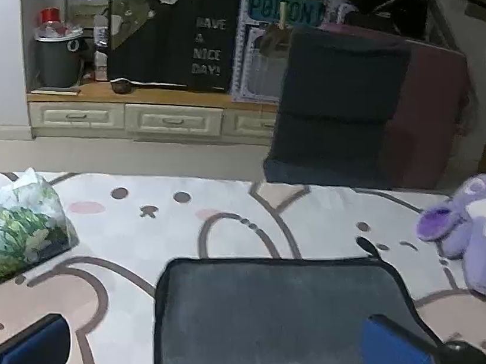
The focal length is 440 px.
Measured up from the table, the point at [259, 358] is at 1.9 centimetres.
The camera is 37.1 centimetres above the table.
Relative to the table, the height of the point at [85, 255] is 0.0 centimetres.
